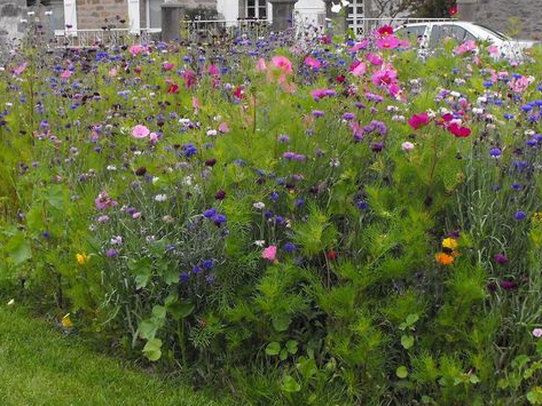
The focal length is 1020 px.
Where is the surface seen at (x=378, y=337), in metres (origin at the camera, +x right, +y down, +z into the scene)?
(0.37, 0.46, 3.54)

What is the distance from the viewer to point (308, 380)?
3701 mm

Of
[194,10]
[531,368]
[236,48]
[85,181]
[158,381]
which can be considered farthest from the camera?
[194,10]

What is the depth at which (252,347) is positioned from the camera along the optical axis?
3.94 metres

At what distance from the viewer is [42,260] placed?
181 inches

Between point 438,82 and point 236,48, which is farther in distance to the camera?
point 236,48

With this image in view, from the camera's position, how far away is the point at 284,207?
3.99m

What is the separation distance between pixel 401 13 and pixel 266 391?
77.4 feet

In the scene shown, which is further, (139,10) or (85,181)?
(139,10)

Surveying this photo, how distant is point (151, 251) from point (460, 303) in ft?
3.78

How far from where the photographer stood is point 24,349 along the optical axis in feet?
14.0

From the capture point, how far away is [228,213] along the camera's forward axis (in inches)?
147

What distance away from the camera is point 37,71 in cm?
711

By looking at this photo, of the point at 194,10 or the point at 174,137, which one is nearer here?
the point at 174,137

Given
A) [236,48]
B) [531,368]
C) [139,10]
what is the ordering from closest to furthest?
1. [531,368]
2. [236,48]
3. [139,10]

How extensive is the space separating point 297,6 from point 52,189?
2513cm

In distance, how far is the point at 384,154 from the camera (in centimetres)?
400

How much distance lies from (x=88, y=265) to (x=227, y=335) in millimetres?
772

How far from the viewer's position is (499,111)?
4.21 meters

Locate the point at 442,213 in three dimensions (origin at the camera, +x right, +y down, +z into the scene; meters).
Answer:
(0.67, 0.04, 3.95)

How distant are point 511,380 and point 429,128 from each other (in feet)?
3.65

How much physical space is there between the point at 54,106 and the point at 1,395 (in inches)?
103

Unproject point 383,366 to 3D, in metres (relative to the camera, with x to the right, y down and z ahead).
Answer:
(0.40, 0.57, 3.66)
